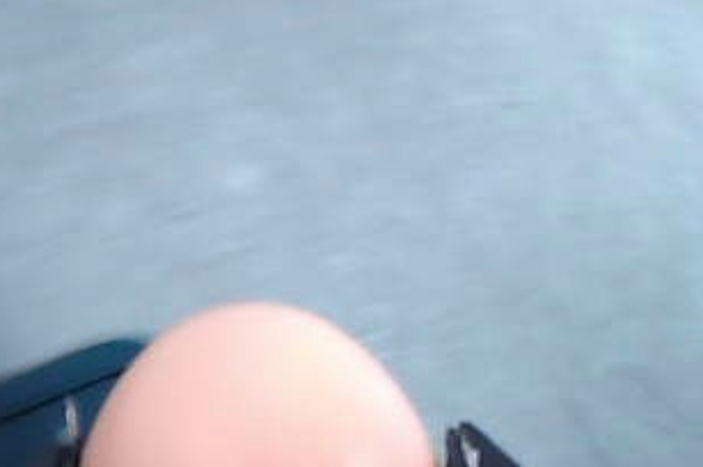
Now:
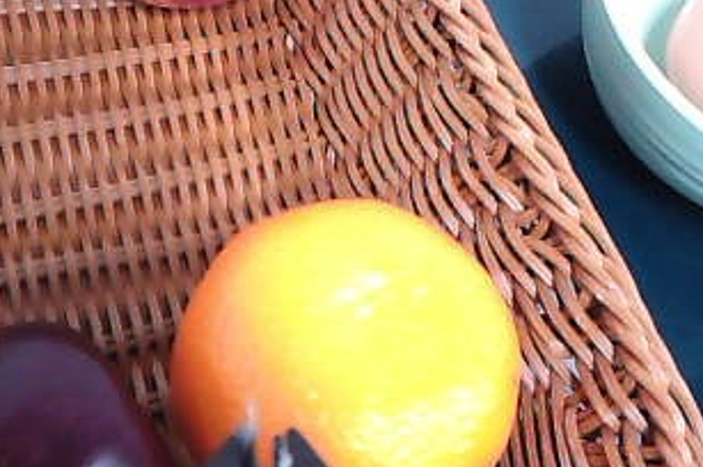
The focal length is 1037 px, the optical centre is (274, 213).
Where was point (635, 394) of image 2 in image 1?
out of view
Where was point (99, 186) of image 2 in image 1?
out of view
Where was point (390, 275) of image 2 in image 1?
out of view
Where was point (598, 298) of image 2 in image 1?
out of view
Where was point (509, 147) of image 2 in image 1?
out of view
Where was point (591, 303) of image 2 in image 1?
out of view
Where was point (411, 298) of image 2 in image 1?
out of view
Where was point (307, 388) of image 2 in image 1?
out of view
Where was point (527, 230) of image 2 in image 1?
out of view
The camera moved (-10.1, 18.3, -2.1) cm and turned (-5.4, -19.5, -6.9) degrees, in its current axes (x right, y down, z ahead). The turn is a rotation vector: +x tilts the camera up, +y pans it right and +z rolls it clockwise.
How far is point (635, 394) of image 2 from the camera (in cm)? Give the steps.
Match in image 1: out of view, so can't triangulate
Depth by eye ≈ 23.1 cm
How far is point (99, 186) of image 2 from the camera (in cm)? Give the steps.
Match in image 1: out of view, so can't triangulate
Depth by eye ≈ 29.1 cm
